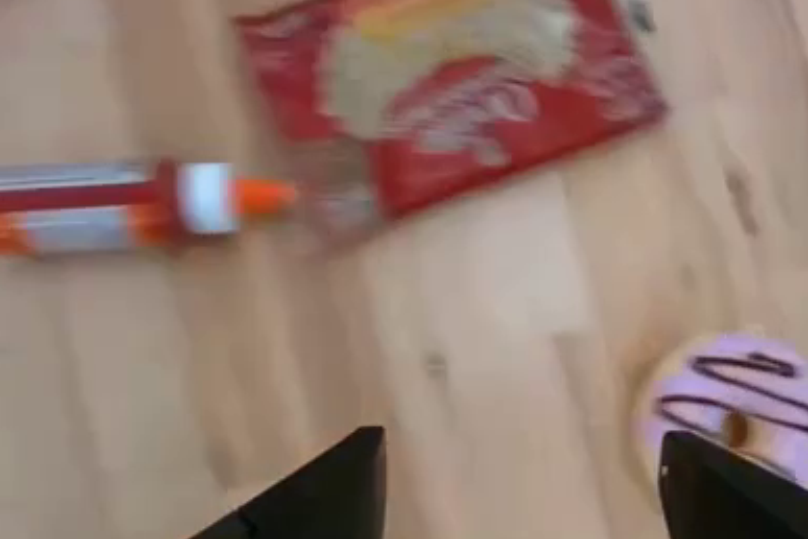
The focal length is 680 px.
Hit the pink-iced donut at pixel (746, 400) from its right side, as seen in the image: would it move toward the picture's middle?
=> yes
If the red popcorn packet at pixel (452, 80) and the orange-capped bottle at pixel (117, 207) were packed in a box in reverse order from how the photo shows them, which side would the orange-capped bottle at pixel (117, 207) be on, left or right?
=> right
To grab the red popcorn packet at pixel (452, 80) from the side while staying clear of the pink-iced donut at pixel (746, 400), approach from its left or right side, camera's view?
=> left
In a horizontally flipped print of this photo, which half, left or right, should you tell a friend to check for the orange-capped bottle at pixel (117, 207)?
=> right
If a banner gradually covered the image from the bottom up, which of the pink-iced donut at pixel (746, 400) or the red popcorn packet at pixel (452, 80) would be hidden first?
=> the pink-iced donut
